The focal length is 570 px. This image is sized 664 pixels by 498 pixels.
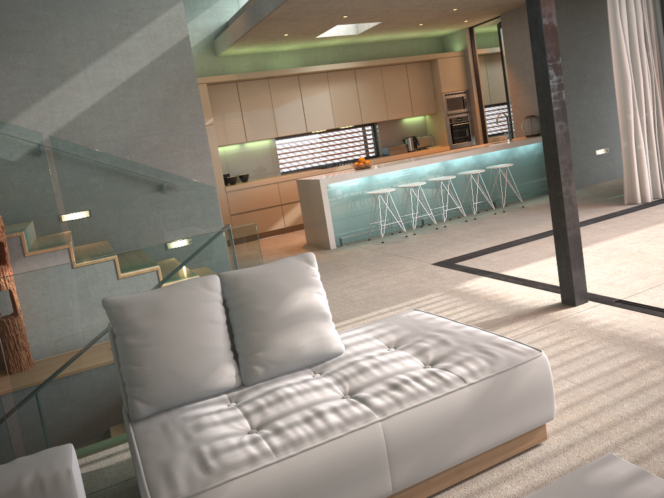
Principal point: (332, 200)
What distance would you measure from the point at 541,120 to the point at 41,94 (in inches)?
189

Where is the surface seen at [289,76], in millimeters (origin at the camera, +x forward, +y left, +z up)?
(9342, 692, 2033)

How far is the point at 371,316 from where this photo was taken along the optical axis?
435cm

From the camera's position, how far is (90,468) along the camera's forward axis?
276 cm

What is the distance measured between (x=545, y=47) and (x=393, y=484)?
2.84 m

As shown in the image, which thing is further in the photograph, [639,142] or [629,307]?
[639,142]

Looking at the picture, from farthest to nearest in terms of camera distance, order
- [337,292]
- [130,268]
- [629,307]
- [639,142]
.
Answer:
[639,142], [337,292], [629,307], [130,268]

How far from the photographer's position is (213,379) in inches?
93.7

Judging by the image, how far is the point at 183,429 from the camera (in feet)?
6.94

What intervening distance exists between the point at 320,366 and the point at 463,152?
5.96 meters

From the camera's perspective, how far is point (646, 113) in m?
6.99

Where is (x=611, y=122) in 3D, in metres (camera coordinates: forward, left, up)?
(9.24, -4.50, 1.27)

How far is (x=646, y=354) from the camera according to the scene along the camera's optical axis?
3015 millimetres

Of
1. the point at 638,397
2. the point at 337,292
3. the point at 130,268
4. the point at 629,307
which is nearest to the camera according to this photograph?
the point at 638,397

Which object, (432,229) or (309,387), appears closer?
(309,387)

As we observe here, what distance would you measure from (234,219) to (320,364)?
6378 mm

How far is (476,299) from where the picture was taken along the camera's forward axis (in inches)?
172

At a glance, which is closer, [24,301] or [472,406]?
[472,406]

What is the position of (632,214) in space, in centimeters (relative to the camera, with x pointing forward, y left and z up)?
(653, -342, -16)

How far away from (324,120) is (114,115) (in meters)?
4.15

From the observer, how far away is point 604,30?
9.11 m

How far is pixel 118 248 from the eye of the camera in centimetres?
492

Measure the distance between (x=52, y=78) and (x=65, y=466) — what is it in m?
5.11
